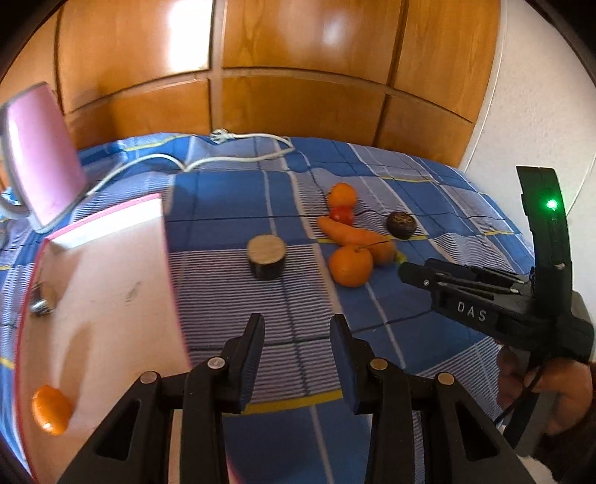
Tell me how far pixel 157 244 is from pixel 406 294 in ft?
0.847

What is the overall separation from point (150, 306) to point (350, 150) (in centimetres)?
45.3

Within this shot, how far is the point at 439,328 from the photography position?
178mm

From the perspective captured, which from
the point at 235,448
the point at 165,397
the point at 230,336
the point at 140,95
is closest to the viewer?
the point at 165,397

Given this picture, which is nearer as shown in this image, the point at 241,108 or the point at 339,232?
the point at 339,232

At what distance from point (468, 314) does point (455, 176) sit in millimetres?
568

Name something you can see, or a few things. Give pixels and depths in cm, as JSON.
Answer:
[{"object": "pink-rimmed tray", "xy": [112, 223], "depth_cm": 20.5}]

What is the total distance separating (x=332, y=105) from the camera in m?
0.419

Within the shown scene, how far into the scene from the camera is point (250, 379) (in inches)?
3.18

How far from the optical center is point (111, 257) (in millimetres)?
186

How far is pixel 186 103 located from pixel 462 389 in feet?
1.756

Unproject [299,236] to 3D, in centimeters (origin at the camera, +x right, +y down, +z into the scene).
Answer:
(0.4, -2.5, 24.9)

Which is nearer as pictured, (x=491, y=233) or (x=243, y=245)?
(x=243, y=245)

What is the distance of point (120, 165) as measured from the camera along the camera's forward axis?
333mm

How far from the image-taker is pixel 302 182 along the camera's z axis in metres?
0.321

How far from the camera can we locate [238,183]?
11.42 inches

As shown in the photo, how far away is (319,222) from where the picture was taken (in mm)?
259

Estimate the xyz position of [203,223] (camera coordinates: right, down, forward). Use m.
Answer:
(-0.105, -0.041, 0.244)
